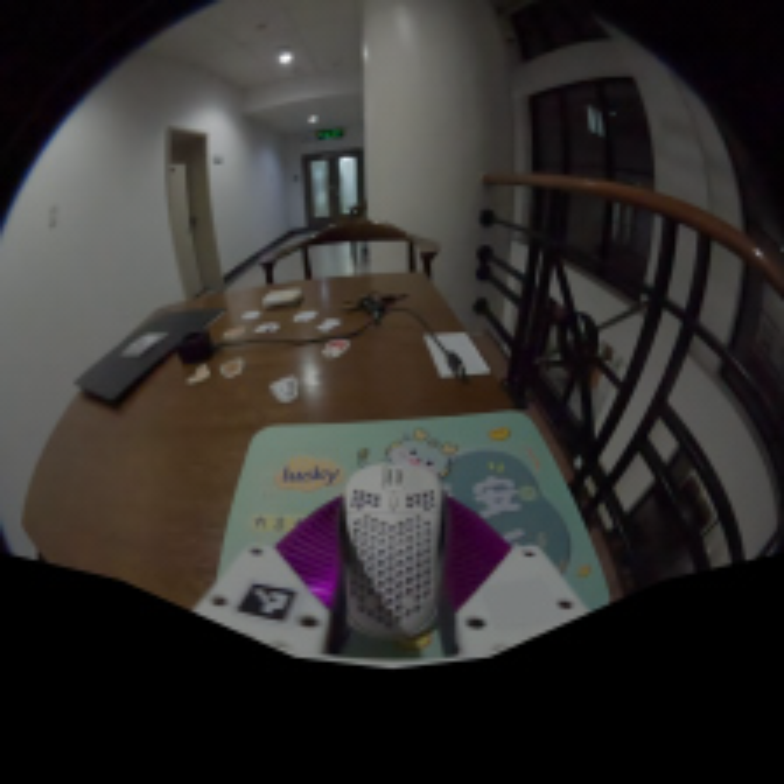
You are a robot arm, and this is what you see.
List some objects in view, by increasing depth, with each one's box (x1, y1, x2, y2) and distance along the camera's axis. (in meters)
- small sticker: [238, 584, 294, 620], 0.072 m
- small sticker: [270, 374, 298, 402], 0.324 m
- black cable: [388, 308, 469, 382], 0.349 m
- small sticker: [186, 364, 210, 385], 0.360 m
- small sticker: [220, 357, 245, 378], 0.370 m
- small sticker: [322, 340, 350, 357], 0.396 m
- white paper sheet: [424, 332, 490, 378], 0.397 m
- wooden chair: [262, 206, 441, 284], 1.198 m

